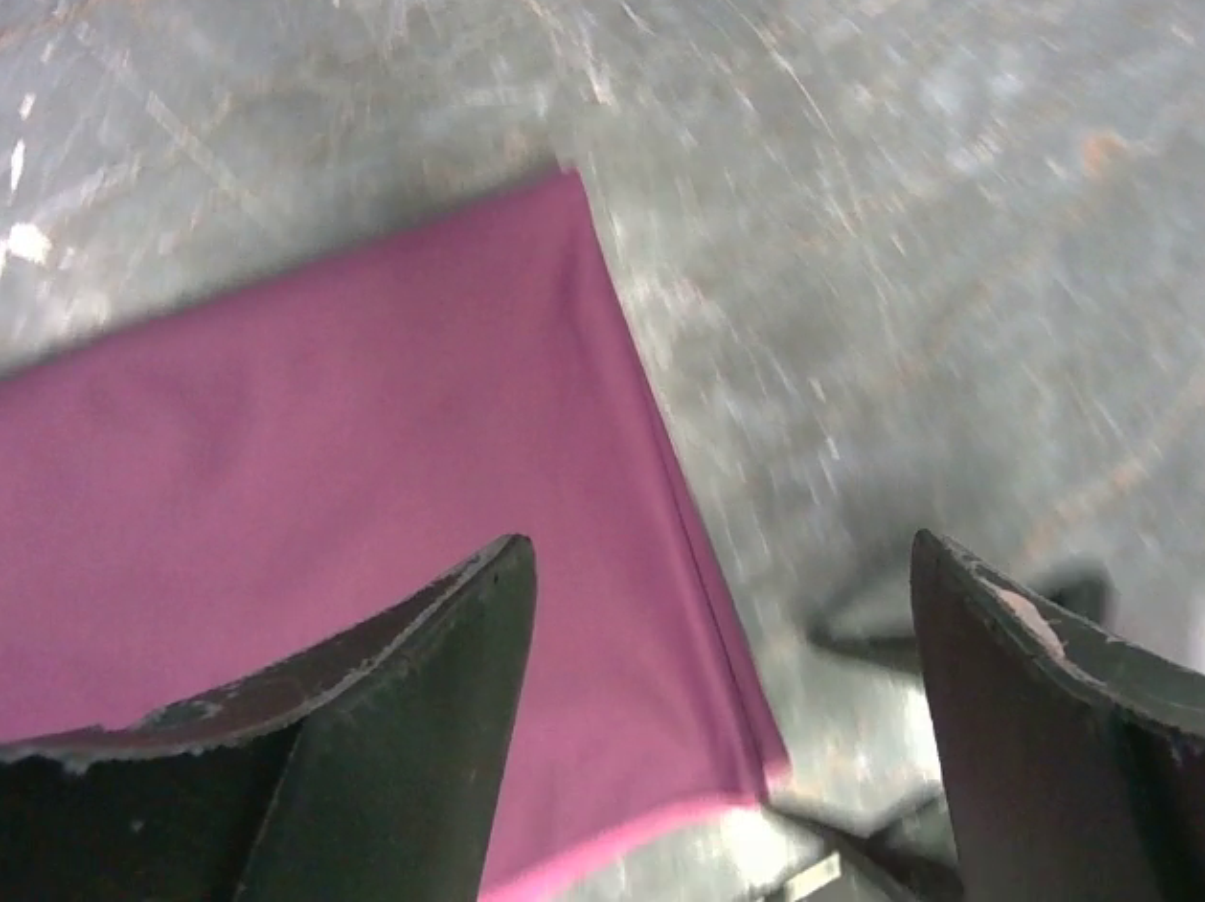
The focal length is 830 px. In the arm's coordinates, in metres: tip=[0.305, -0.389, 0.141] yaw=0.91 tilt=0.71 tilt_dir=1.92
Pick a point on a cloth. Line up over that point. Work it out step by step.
Cloth: pixel (200, 491)
Where the gripper would land: (556, 400)
Error right in the image ≈ -0.099 m
Error up in the image ≈ -0.015 m
Image right, in the arm's axes = (cos(yaw), sin(yaw)) = (cos(0.91), sin(0.91)) = (0.614, 0.790)
Image up, in the arm's axes = (-sin(yaw), cos(yaw)) = (-0.790, 0.614)
Move = error right * image right + error up * image up = -0.099 * (0.614, 0.790) + (-0.015) * (-0.790, 0.614) = (-0.049, -0.087) m
Target = tip + move = (0.305, -0.389) + (-0.049, -0.087) = (0.256, -0.476) m
Length of the move = sqrt((-0.049)^2 + (-0.087)^2) = 0.100 m
Lined up already (within 0.02 m)? 0.100 >= 0.02, so no
